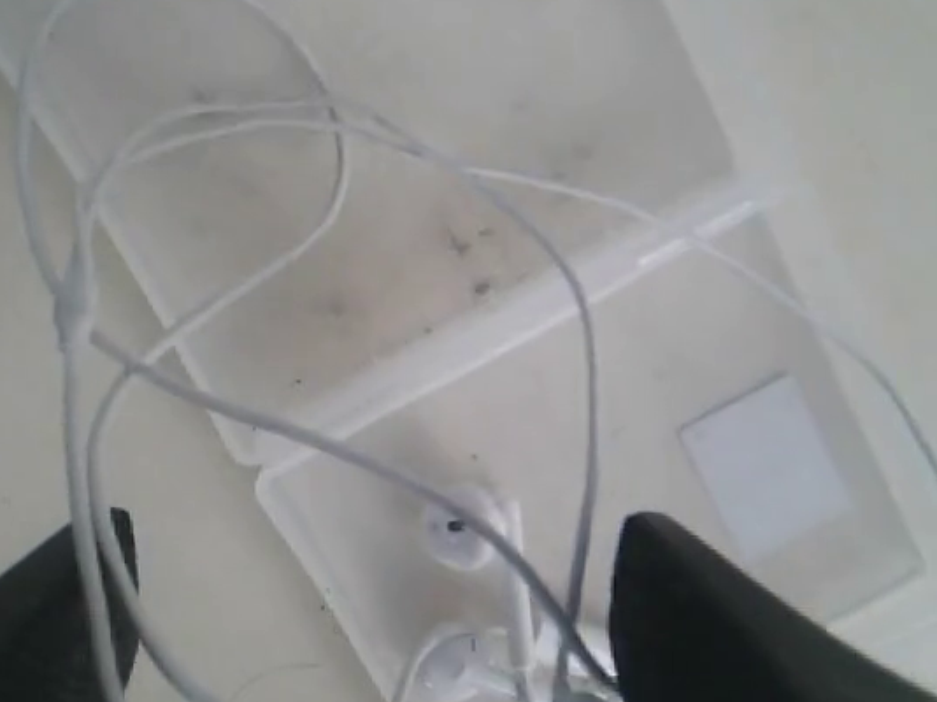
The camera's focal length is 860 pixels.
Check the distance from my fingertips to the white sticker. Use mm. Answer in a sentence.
The distance from the fingertips to the white sticker is 96 millimetres.

